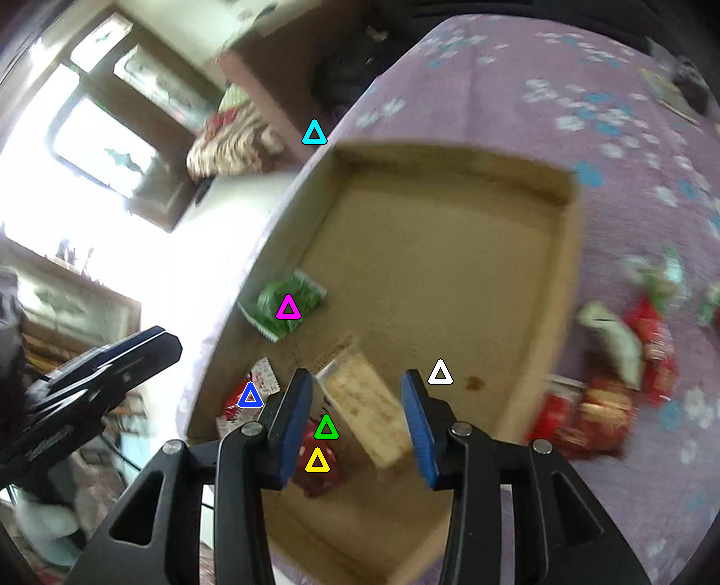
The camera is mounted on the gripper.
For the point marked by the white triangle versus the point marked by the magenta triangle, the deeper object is the point marked by the magenta triangle.
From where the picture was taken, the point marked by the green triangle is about 18.0 centimetres away.
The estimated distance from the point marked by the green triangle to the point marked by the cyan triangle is 134.7 centimetres.
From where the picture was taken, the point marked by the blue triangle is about 19.9 centimetres away.
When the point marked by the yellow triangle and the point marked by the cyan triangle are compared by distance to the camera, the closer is the point marked by the yellow triangle.
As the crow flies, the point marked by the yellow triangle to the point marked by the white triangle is 9.8 centimetres.
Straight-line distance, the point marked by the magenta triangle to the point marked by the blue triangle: 7.7 centimetres.
